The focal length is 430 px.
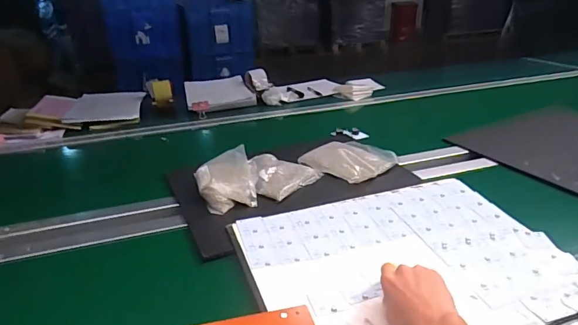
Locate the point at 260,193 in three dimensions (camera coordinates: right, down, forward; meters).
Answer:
(-0.056, 0.062, 0.848)

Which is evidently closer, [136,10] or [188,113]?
[188,113]

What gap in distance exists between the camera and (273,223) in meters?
0.759

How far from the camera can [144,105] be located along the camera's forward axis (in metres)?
1.343

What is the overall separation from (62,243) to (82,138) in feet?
1.701

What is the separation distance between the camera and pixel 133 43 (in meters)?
2.356

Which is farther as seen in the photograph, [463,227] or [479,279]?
[463,227]

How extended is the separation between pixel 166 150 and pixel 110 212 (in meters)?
0.419

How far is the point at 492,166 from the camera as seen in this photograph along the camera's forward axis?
0.981 meters

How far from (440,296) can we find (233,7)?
221.8 cm

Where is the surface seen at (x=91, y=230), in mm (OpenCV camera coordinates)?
(-366, 126, 793)

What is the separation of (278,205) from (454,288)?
345mm

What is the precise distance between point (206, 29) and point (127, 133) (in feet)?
4.360

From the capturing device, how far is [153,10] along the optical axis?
7.542ft

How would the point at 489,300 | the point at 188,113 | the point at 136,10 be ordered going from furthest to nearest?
1. the point at 136,10
2. the point at 188,113
3. the point at 489,300

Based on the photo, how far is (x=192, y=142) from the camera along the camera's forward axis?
1286mm

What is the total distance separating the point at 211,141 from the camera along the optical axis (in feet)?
4.325

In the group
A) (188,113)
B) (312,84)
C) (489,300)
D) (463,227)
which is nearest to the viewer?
(489,300)

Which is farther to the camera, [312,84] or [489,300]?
[312,84]

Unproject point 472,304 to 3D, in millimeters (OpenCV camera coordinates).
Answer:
(250, 193, 583)

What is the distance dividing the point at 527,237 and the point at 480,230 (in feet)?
0.240

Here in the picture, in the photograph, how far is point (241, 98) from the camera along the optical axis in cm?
139.8

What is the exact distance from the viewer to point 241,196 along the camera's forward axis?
0.827m
